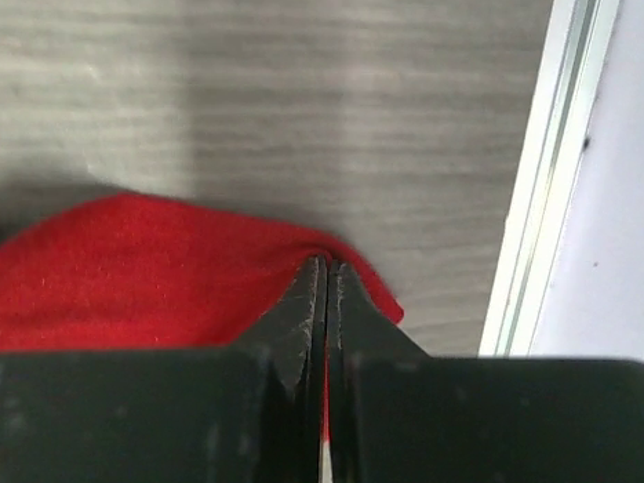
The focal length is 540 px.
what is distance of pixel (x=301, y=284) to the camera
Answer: 120 mm
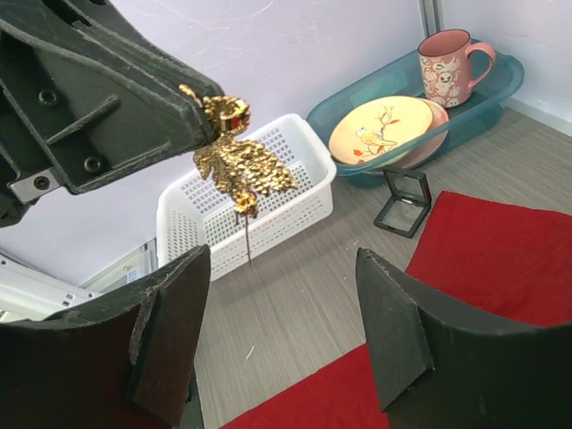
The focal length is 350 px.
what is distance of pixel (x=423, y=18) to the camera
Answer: 715 mm
